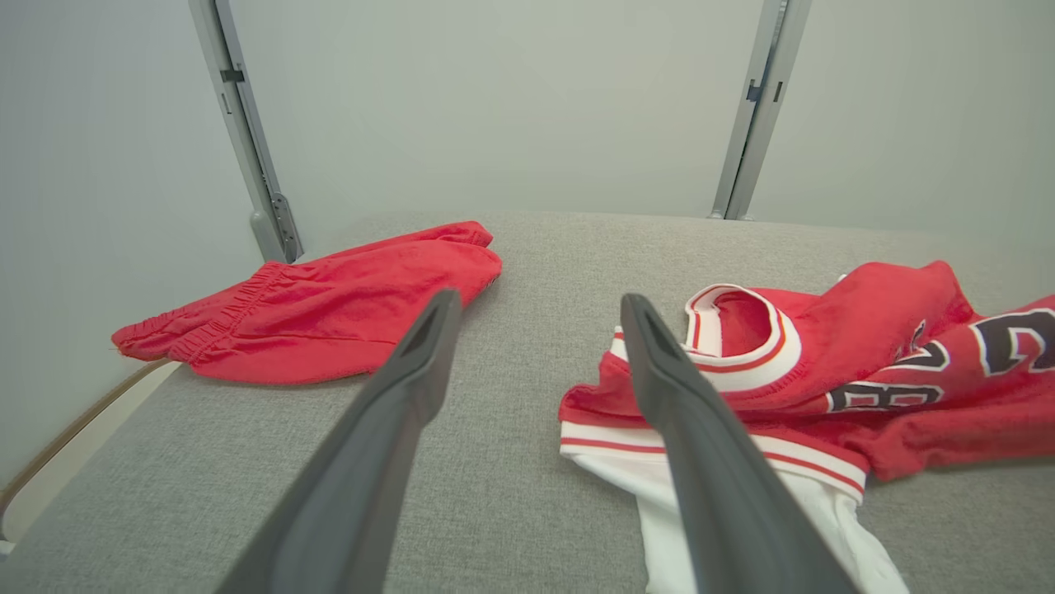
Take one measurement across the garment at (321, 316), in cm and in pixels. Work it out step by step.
Physical span: about 28.4 cm
Opposite edges: (131, 356), (494, 280)
Span in pixels = sqrt((494 - 131)^2 + (356 - 280)^2) = 371 px
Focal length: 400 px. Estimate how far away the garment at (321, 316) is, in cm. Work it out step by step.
Depth = focal length * physical span / span in pixels = 400 * 28.4 / 371 = 30.6 cm
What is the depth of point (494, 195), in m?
0.879
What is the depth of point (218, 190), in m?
0.693
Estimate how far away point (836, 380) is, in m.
0.205
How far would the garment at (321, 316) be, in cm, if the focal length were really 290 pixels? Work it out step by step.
Depth = focal length * physical span / span in pixels = 290 * 28.4 / 371 = 22.2 cm
